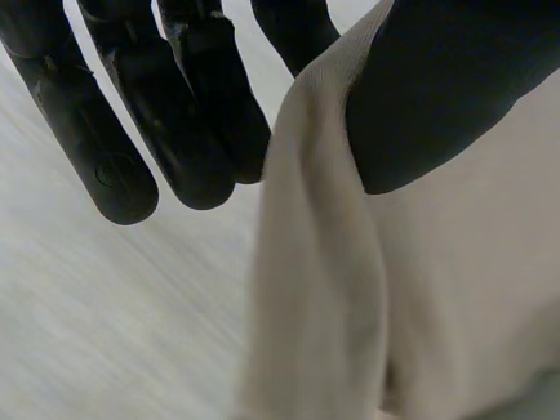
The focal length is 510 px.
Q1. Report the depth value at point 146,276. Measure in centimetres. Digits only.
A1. 60.2

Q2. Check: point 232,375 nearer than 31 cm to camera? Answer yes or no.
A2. No

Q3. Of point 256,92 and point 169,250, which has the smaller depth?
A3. point 169,250

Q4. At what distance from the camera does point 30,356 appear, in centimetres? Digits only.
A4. 53.6

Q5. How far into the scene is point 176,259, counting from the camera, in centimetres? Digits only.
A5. 61.9

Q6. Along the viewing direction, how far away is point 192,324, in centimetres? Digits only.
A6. 60.4

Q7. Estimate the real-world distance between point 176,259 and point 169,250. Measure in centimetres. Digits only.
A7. 1.4

